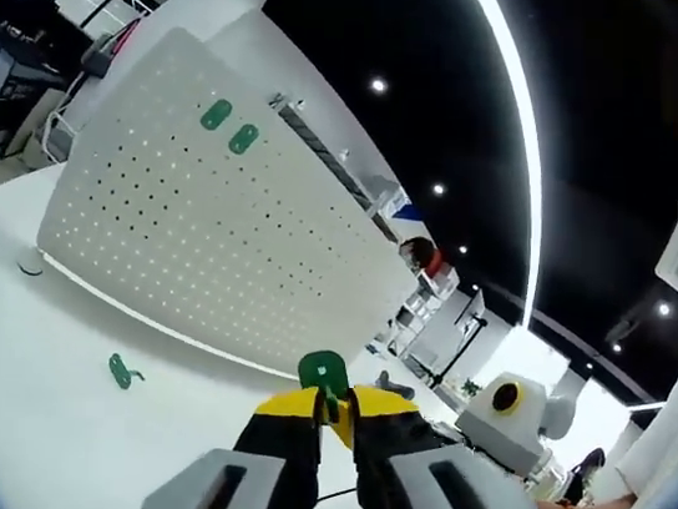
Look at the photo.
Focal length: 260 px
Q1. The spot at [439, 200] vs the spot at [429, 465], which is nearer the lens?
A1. The spot at [429, 465]

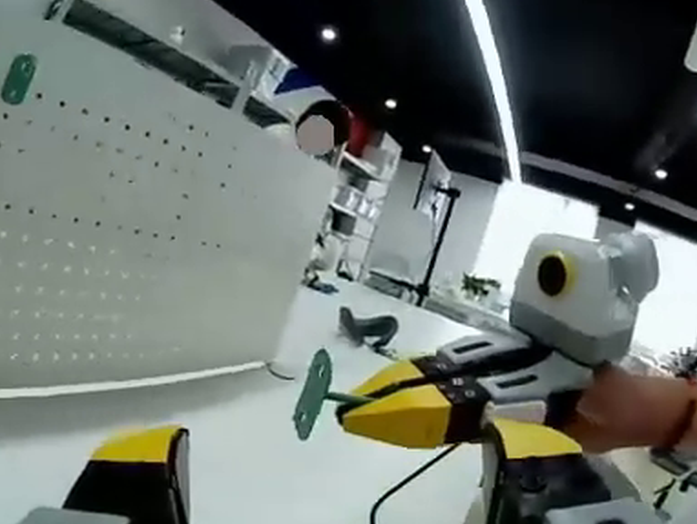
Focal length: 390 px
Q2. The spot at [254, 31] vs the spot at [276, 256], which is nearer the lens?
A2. The spot at [276, 256]

